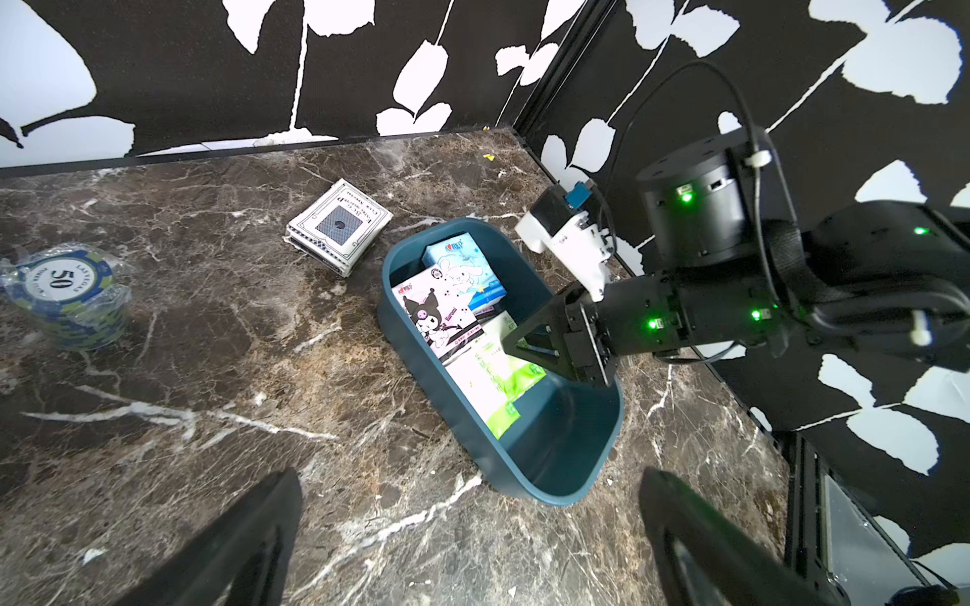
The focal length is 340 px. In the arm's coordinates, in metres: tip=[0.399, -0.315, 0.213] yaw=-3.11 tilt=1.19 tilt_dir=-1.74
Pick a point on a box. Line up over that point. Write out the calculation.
Box: pixel (550, 472)
Where the gripper would land: (349, 542)
Error right in the picture: about 0.165 m
Error up in the picture: about 0.053 m
Picture right, in the arm's axes = (cos(yaw), sin(yaw)) = (cos(-3.11), sin(-3.11)) = (-1.000, -0.032)
Picture up, in the arm's axes = (-sin(yaw), cos(yaw)) = (0.032, -1.000)
Move = error right * picture right + error up * picture up = 0.165 * (-1.000, -0.032) + 0.053 * (0.032, -1.000) = (-0.163, -0.058) m
Target = tip + move = (0.399, -0.315) + (-0.163, -0.058) = (0.236, -0.373) m
Length of the move = sqrt((-0.163)^2 + (-0.058)^2) = 0.173 m
Lined up before the move (within 0.02 m)? 0.173 >= 0.02, so no
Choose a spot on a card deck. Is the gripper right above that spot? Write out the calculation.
Card deck: pixel (339, 225)
Where the gripper would land: (349, 542)
Error right in the picture: about -0.068 m
Error up in the picture: about 0.238 m
Picture right, in the arm's axes = (cos(yaw), sin(yaw)) = (cos(-3.11), sin(-3.11)) = (-1.000, -0.032)
Picture up, in the arm's axes = (-sin(yaw), cos(yaw)) = (0.032, -1.000)
Move = error right * picture right + error up * picture up = -0.068 * (-1.000, -0.032) + 0.238 * (0.032, -1.000) = (0.076, -0.236) m
Target = tip + move = (0.399, -0.315) + (0.076, -0.236) = (0.475, -0.551) m
Length of the move = sqrt(0.076^2 + (-0.236)^2) = 0.248 m
Lined up (within 0.02 m)? 0.248 >= 0.02, so no
